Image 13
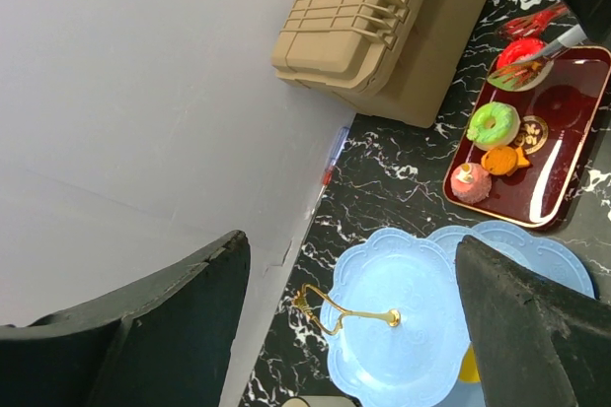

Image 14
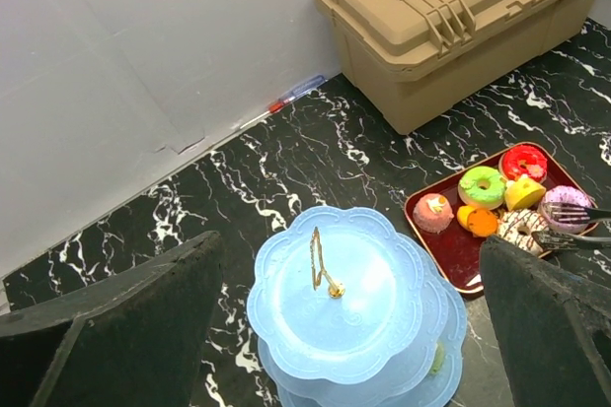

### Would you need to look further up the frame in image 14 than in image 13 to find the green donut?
no

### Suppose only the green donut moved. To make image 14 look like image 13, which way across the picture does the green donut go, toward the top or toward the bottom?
toward the top

